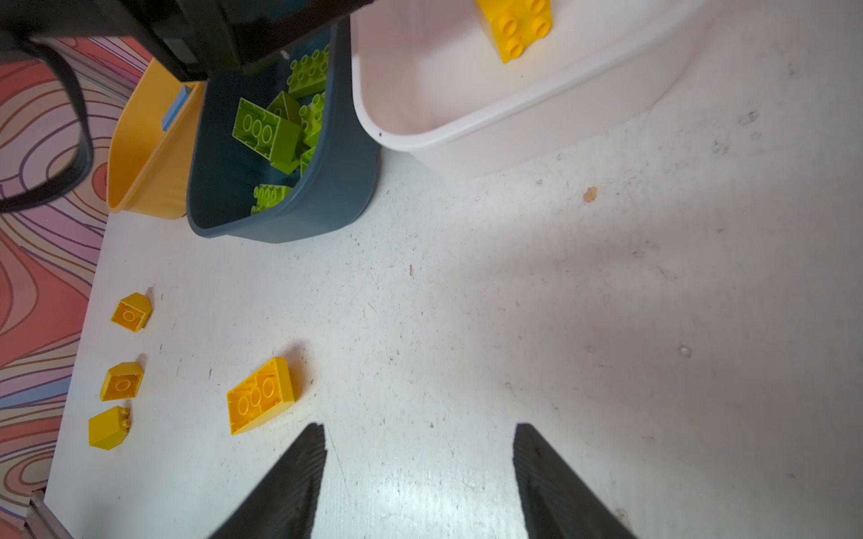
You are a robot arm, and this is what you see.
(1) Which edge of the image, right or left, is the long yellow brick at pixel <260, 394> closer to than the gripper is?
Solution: Left.
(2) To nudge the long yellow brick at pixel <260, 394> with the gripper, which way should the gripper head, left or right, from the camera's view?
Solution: Left.
